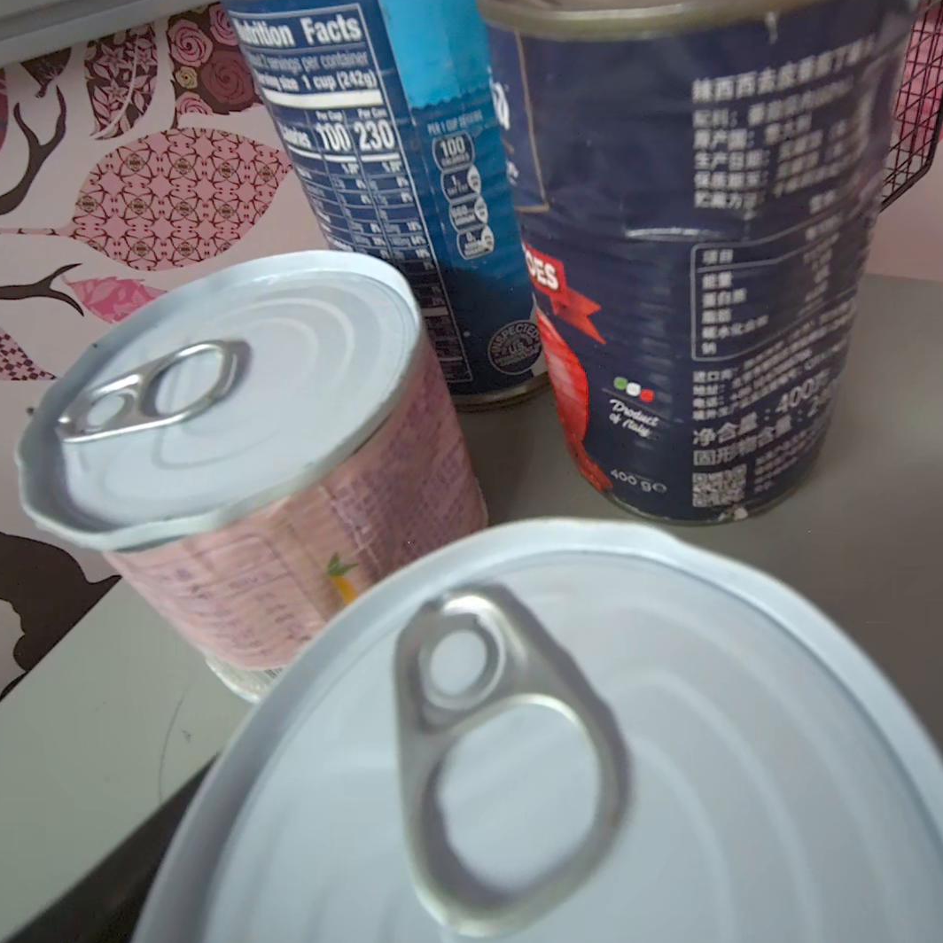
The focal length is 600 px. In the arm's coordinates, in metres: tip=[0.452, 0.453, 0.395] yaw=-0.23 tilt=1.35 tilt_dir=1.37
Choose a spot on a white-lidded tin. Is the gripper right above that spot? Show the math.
White-lidded tin: pixel (245, 449)
Spot straight below the gripper: (570, 798)
Gap right in the image ~ -0.049 m
Gap up in the image ~ 0.032 m
Image right, in the arm's axes = (cos(yaw), sin(yaw)) = (cos(-0.23), sin(-0.23)) = (0.974, -0.228)
Image up, in the arm's axes = (-sin(yaw), cos(yaw)) = (0.228, 0.974)
Move = gap right * image right + gap up * image up = -0.049 * (0.974, -0.228) + 0.032 * (0.228, 0.974) = (-0.040, 0.042) m
Goal = tip + move = (0.452, 0.453) + (-0.040, 0.042) = (0.412, 0.495) m
Distance to move = sqrt((-0.040)**2 + 0.042**2) = 0.058 m
Lined up (within 0.02 m)? 0.058 >= 0.02, so no
